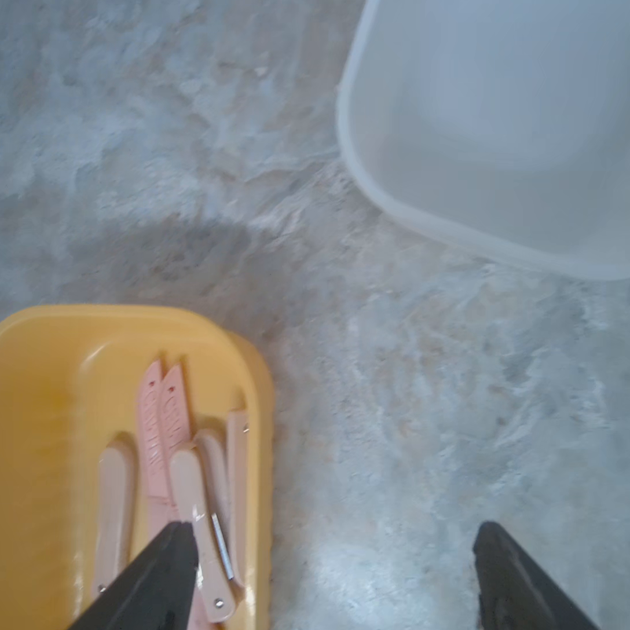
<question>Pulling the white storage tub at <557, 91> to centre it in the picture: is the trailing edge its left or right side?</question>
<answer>Right</answer>
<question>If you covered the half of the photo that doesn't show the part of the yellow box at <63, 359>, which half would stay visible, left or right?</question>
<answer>Left</answer>
